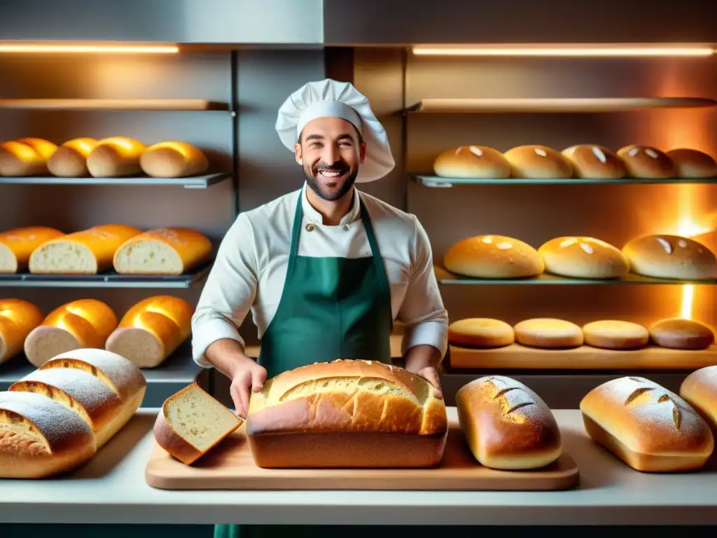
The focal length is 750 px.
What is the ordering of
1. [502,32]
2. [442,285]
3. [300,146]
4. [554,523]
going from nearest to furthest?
[554,523] < [300,146] < [502,32] < [442,285]

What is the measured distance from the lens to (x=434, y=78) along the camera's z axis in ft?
10.8

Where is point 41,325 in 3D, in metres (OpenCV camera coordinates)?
(-1.23, 0.22, 2.93)

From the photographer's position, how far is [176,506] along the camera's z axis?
4.05 feet

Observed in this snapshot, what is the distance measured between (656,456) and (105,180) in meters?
2.21

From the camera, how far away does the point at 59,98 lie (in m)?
3.28

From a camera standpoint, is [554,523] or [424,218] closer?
[554,523]

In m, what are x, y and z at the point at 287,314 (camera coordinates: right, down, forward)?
(-0.19, 0.12, 2.00)

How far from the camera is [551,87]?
3.29 m

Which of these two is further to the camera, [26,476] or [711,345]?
[711,345]

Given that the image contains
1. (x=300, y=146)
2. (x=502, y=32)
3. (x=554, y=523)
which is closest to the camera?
(x=554, y=523)

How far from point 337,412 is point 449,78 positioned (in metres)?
2.27

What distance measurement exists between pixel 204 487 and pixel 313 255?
34.2 inches

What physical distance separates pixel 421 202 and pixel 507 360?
807 millimetres

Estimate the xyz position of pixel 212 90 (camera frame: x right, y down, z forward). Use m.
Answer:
(-0.63, -0.77, 3.25)

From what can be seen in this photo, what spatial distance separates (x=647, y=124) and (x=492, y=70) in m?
0.73

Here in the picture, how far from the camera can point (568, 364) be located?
302 cm

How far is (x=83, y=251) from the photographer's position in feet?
9.63

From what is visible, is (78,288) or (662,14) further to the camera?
(78,288)

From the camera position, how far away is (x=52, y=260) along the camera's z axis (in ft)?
9.70

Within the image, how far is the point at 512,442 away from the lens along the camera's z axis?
1.33 m

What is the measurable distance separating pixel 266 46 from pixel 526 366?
5.35 ft

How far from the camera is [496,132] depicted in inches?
131
